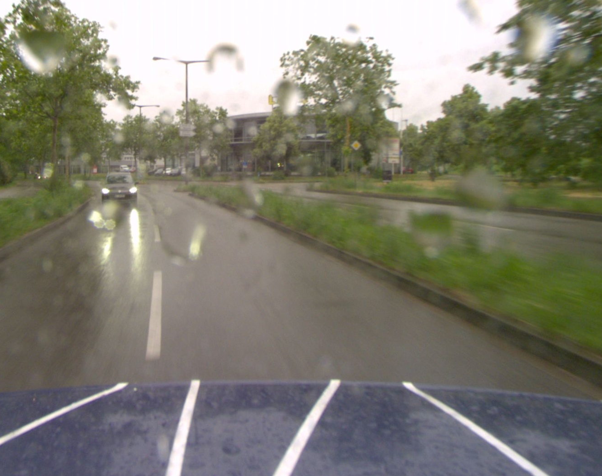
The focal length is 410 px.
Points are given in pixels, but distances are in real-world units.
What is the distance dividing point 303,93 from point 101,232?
18.4m

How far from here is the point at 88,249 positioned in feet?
27.9

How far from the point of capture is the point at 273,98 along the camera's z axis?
74.3m

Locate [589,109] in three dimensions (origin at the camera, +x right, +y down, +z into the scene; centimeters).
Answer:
(1501, -723, 2635)

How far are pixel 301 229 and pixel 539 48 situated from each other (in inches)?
498

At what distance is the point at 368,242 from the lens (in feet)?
25.2

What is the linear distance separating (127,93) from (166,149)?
149 ft

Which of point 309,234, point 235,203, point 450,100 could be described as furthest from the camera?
point 450,100

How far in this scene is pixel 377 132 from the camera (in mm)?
41928

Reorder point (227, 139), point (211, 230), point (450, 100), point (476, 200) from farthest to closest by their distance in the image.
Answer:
point (227, 139) > point (450, 100) > point (476, 200) > point (211, 230)

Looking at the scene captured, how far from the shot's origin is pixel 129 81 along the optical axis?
22.5m

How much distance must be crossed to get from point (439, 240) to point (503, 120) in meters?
25.6

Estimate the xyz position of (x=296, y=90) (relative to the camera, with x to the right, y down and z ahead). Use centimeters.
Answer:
(-41, -926, 2591)

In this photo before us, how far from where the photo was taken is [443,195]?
63.9 ft

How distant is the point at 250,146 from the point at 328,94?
4131cm

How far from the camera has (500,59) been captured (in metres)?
15.6

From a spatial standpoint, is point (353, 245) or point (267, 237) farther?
point (267, 237)

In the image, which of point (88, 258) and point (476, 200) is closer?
point (88, 258)

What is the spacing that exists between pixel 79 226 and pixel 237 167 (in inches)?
2405

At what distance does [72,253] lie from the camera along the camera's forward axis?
26.4ft

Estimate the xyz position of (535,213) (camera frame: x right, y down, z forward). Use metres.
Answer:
(6.51, -0.85, 14.29)

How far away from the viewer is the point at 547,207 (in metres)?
14.5
